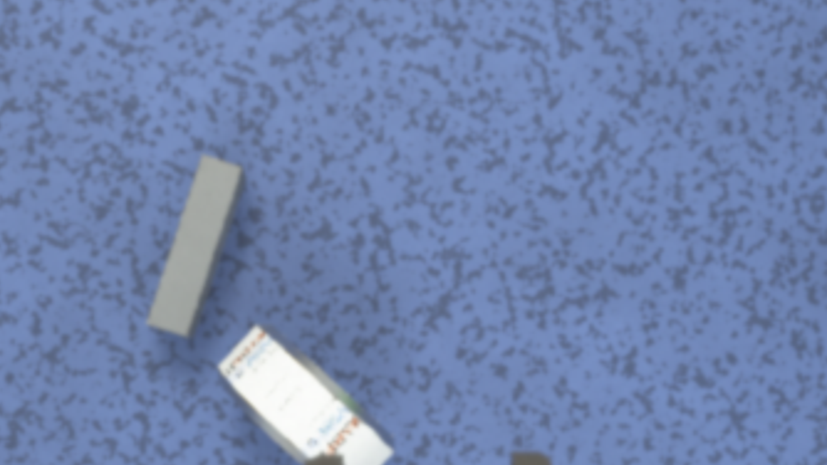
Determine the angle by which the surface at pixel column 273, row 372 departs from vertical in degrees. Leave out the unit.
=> 57
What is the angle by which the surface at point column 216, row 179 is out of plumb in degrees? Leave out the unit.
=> 90
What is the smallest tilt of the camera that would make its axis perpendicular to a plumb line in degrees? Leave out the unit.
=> 82
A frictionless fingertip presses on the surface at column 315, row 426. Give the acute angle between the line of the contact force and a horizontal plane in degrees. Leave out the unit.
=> 82
